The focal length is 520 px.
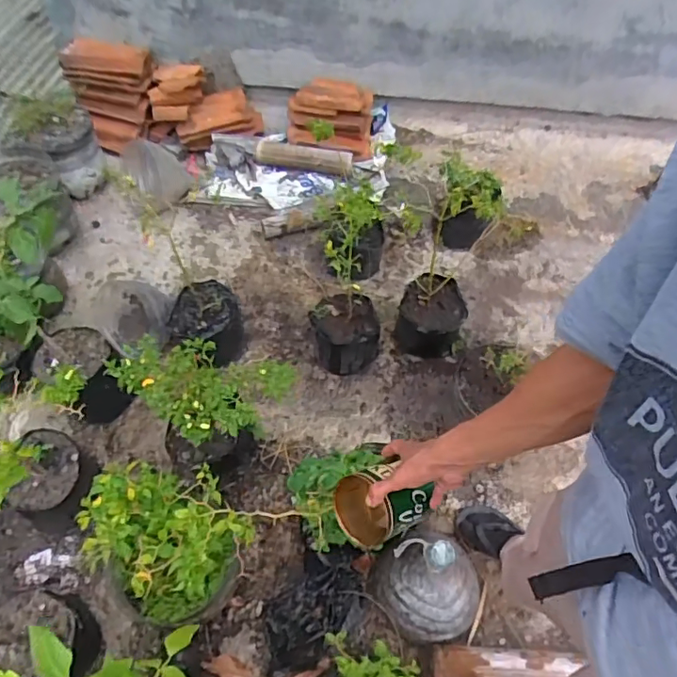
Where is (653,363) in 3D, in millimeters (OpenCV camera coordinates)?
(176, 14, 290)

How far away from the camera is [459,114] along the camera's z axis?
2035 millimetres

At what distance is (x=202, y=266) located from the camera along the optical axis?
67.38 inches

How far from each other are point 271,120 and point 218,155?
0.32 m

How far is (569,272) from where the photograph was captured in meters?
1.73

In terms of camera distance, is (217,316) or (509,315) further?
(509,315)

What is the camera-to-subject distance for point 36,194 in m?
1.10

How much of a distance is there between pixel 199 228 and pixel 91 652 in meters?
1.27

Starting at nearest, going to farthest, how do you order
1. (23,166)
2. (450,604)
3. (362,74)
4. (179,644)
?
1. (179,644)
2. (450,604)
3. (23,166)
4. (362,74)

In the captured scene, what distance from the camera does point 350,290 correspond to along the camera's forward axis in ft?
5.78

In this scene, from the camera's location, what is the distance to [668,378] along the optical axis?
284 millimetres

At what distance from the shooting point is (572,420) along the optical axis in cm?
47.3

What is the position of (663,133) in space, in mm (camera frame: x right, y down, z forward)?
(1263, -799, 2016)

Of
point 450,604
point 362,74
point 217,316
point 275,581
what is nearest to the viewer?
point 450,604

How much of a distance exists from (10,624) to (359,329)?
0.98m

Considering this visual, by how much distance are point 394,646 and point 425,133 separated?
178.9cm

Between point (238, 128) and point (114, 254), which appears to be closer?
point (114, 254)

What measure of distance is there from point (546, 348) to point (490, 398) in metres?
0.47

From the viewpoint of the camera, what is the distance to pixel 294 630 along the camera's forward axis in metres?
1.17

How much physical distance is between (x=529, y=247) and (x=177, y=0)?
146.2 centimetres

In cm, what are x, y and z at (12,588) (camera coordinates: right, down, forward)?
(-74.5, 57.2, 121.6)

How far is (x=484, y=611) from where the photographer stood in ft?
3.95

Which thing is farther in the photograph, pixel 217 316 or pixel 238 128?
pixel 238 128
